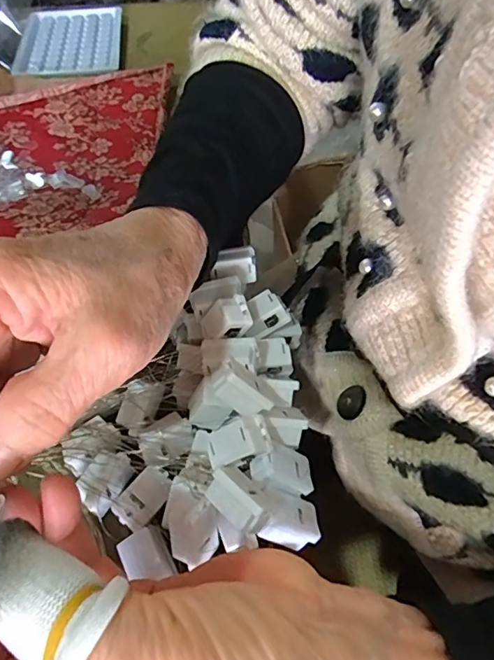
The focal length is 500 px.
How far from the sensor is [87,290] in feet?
0.500

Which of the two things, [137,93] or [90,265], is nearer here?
[90,265]

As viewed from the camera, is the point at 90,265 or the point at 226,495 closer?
the point at 90,265

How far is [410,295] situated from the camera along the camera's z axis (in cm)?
21.4

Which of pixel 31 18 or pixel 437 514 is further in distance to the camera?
pixel 31 18

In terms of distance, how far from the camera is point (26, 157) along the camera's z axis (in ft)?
1.232

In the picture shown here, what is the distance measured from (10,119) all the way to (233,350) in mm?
313

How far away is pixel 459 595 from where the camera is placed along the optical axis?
11.05 inches

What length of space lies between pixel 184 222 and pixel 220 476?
0.104m

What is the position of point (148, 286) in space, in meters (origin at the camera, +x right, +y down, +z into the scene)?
(-0.033, -0.015, 0.167)

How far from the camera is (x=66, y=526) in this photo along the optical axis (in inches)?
6.73

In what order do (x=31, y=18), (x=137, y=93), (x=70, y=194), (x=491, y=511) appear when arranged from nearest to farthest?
(x=491, y=511) < (x=70, y=194) < (x=137, y=93) < (x=31, y=18)

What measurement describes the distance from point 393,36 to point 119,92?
28.3 cm

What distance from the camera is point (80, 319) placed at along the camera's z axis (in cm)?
15.0

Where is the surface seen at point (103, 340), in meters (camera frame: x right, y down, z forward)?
(-0.043, 0.003, 0.147)

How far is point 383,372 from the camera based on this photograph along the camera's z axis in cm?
22.2

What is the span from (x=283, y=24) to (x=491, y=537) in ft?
0.931

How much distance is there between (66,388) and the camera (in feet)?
0.483

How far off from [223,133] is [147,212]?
72 millimetres

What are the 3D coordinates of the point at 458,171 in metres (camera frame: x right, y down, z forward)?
(0.054, -0.041, 0.128)

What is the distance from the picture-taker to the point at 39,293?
14.8cm

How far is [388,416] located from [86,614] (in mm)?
194

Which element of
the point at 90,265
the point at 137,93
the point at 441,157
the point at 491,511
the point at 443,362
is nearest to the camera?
the point at 441,157
